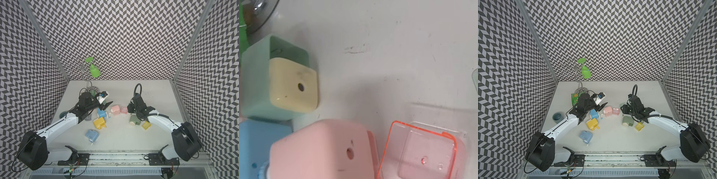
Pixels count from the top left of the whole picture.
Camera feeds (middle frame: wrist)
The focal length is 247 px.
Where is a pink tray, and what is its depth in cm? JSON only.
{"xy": [418, 167], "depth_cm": 21.5}
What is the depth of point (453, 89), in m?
0.22
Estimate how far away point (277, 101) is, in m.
0.25
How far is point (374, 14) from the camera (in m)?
0.28
